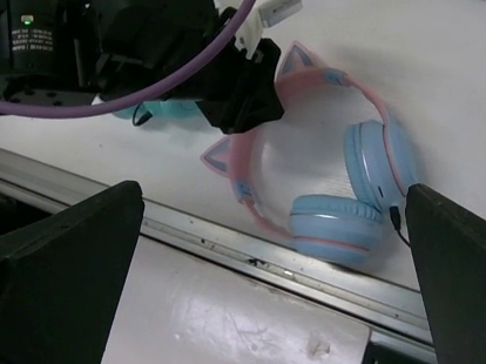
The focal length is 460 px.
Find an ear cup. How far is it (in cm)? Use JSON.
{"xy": [335, 229], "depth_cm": 39.9}
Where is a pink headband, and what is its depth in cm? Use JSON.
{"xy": [304, 72], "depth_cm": 49.8}
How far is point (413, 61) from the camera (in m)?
0.48
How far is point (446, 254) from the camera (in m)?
0.11
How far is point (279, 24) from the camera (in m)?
0.55
